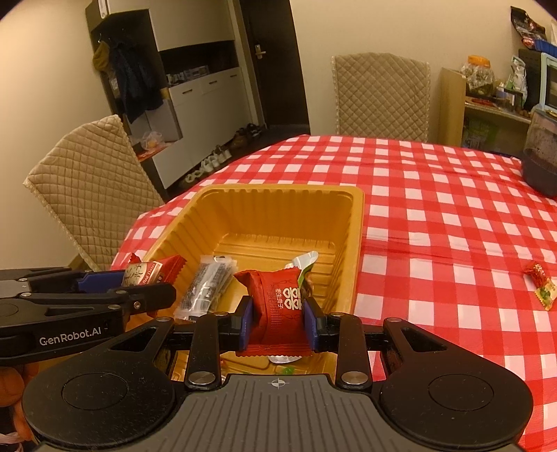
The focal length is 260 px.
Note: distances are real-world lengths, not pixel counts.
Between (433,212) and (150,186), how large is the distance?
3.179 ft

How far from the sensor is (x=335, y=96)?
101.6 cm

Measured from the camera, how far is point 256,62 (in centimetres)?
266.5

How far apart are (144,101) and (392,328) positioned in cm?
236.3

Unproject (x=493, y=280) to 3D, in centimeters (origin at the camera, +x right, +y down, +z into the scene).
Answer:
(25.3, 4.7, 22.6)

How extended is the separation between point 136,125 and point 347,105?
6.186ft

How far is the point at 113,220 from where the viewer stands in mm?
799

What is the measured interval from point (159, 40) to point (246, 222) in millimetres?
2258

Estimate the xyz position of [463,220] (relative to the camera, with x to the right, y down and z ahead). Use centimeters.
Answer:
(27.2, -2.8, 30.9)

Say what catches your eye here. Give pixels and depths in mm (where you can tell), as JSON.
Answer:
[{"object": "clear dark stick pack", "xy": [207, 289]}, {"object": "red pouch", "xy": [280, 306], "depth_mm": 133}, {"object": "checked cloth", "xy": [435, 208], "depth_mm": 340}]

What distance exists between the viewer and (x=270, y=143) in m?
2.750

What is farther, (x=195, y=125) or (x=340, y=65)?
(x=195, y=125)

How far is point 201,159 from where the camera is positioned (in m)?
2.413

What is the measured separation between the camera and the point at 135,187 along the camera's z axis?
878 millimetres

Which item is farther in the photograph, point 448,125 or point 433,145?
point 448,125

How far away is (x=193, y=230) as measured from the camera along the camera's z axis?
0.320 m

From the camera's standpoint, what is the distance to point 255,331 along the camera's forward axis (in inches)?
5.00

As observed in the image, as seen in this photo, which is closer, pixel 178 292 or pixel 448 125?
pixel 178 292
